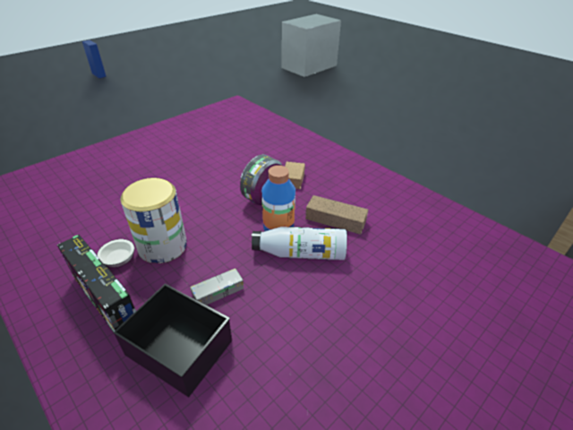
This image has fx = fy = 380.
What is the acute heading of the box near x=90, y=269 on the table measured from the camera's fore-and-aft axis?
Approx. 46°.
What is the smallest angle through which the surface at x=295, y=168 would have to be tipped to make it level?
Approx. 0°.
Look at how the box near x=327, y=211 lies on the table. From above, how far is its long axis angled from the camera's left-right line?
Approx. 23°.
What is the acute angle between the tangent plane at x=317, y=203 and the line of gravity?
Approx. 90°.
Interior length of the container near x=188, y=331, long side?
Approx. 4 inches.
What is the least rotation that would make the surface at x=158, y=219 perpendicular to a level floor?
Approx. 0°.
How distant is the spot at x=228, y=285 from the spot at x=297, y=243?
Approx. 5 inches.
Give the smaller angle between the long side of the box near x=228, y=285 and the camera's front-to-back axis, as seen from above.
Approx. 59°.
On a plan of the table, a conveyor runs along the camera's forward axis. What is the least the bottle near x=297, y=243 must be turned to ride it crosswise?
Approx. 3°.
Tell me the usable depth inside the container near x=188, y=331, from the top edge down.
Approx. 2 inches.
